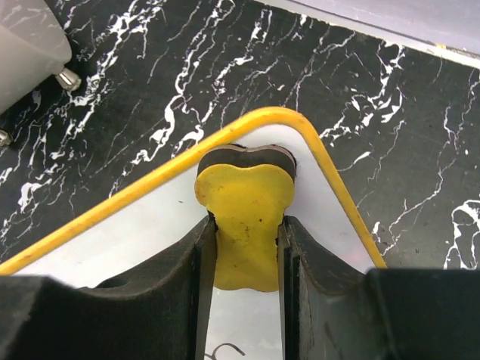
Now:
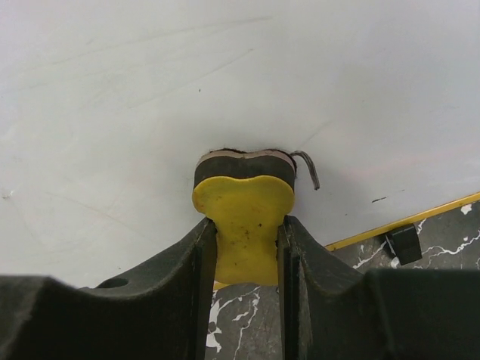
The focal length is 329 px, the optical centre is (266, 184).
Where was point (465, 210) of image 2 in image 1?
hidden
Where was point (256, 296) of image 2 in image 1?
out of view
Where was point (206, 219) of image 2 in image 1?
on the gripper
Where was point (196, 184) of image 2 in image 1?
moved
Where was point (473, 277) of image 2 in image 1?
on the gripper
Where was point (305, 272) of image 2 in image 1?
on the gripper
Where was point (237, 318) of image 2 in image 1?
out of view
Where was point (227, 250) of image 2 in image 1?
moved
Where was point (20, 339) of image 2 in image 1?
on the gripper
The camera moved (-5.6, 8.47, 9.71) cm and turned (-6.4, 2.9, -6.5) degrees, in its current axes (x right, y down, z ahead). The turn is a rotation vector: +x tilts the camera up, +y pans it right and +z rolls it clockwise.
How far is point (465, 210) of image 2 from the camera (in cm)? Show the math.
Match in image 1: hidden, so can't triangulate
Depth by eye ≈ 19.9 cm
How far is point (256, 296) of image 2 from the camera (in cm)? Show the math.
Match in image 1: out of view, so can't triangulate
Depth by eye ≈ 21.7 cm
